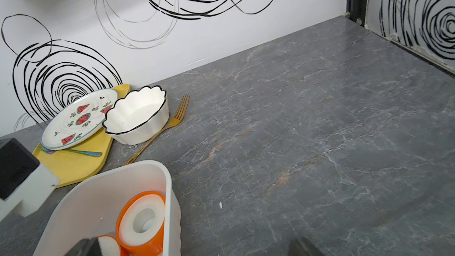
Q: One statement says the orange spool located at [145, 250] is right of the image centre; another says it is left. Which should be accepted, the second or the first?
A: The second.
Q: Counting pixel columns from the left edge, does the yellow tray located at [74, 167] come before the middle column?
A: Yes.
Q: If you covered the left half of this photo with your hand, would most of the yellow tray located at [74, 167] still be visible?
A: No.
